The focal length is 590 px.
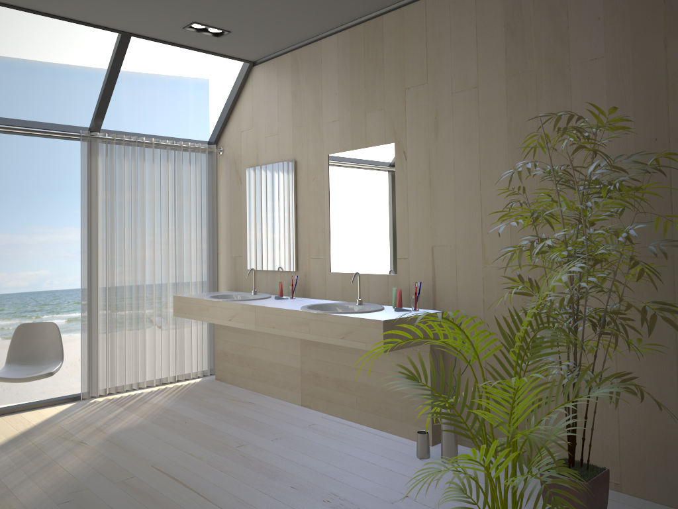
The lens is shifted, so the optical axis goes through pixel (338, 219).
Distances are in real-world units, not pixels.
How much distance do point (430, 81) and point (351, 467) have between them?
90.1 inches

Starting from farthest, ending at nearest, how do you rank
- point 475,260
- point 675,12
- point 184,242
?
point 184,242, point 475,260, point 675,12

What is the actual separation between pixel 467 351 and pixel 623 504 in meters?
1.42

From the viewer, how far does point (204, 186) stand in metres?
5.29

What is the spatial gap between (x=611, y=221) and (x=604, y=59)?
2.59ft

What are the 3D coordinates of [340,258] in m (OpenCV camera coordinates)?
(0.01, 0.28, 4.22)

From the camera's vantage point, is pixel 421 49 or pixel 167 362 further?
pixel 167 362

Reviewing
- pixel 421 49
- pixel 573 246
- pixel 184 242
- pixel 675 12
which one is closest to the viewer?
pixel 573 246

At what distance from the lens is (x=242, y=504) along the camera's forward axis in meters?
2.72

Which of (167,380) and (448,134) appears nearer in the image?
(448,134)

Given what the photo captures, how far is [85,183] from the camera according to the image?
4.57 m

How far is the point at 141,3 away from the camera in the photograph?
12.4 ft

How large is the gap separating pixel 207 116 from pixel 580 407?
13812 millimetres

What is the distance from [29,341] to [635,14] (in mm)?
4215

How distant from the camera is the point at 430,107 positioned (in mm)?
3631

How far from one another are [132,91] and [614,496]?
14300 mm

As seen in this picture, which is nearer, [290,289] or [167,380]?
[290,289]

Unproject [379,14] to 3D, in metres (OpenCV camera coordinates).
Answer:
(0.27, -1.38, 3.95)

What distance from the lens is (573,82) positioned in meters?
2.97

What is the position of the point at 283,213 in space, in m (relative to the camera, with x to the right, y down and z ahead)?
(-0.45, -0.05, 4.68)

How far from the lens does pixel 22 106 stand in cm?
1350

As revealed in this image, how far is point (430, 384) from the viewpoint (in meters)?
3.44

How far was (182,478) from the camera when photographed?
3.03 metres
